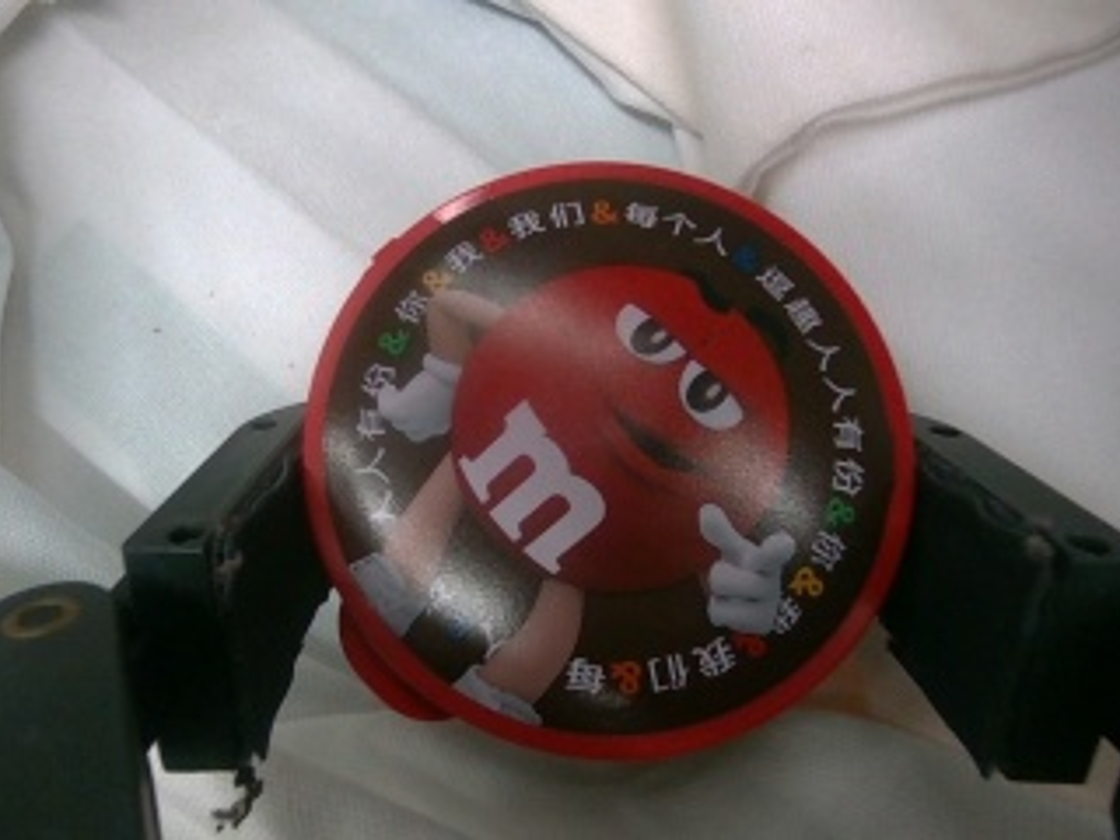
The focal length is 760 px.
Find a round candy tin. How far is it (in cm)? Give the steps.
Location: (610, 460)
Opposite edges: (306, 462), (911, 462)
Span in the image = 911 - 306 = 605 px
True span ≈ 6.5 cm
Depth = focal length · true span / span in the image = 760 · 6.5 / 605 = 8.2 cm
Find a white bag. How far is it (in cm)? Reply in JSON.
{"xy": [36, 264], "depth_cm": 16.5}
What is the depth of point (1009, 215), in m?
0.106
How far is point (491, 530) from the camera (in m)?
0.080
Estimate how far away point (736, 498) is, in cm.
8.0
